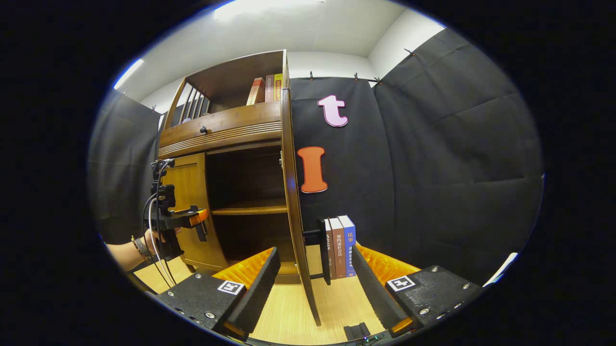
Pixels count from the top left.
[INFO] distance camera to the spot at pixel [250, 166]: 71.6 centimeters
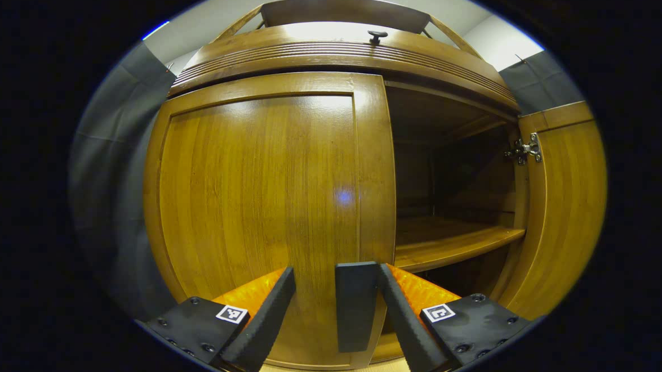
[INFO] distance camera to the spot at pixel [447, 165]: 42.9 centimeters
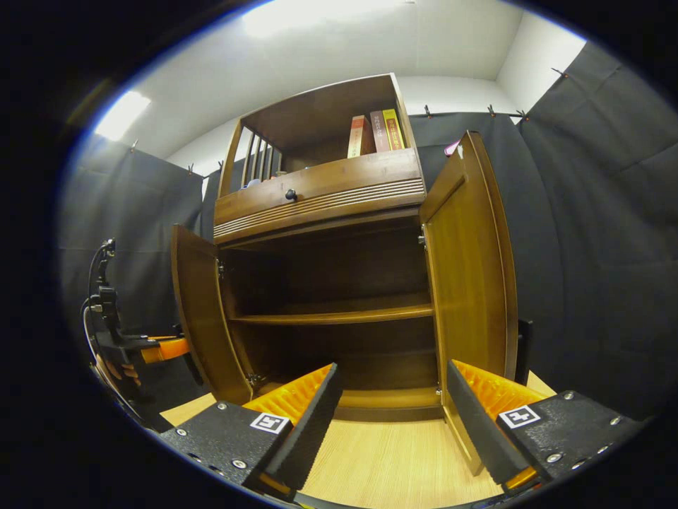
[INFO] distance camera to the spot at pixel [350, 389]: 57.1 centimeters
